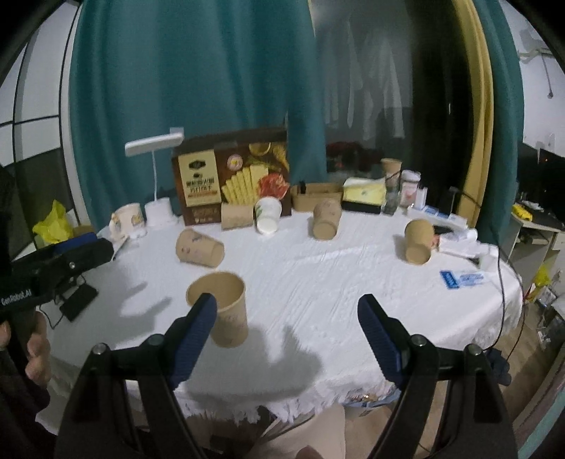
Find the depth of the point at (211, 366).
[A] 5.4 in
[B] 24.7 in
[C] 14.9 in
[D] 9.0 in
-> D
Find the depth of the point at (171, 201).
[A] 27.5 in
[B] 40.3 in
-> A
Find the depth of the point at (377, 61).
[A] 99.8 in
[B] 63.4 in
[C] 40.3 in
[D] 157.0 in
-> C
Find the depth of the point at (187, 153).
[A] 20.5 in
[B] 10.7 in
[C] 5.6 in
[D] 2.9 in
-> A
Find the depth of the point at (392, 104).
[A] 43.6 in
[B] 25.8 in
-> A
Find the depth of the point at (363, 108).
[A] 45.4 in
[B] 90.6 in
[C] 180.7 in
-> A
